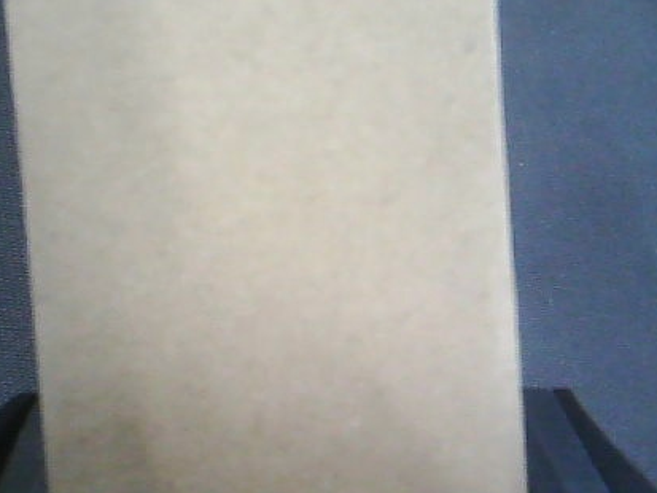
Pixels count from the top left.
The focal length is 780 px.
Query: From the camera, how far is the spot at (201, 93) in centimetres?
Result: 7.7 cm
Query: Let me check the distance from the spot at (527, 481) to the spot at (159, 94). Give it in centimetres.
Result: 5.3 cm
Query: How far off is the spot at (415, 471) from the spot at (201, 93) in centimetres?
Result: 4.2 cm
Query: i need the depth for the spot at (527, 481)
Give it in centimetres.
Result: 8.1 cm
